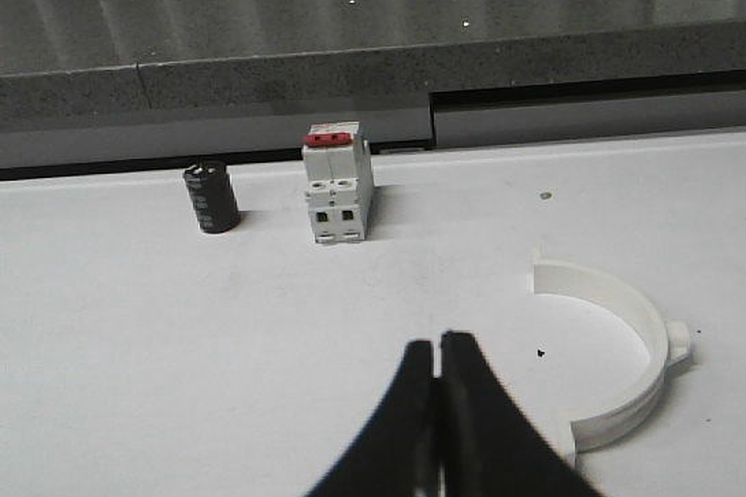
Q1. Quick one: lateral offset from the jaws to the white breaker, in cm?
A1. 7.1 to the left

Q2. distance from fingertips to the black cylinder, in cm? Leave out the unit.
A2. 39.7

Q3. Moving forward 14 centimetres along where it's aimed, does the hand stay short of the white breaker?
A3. yes

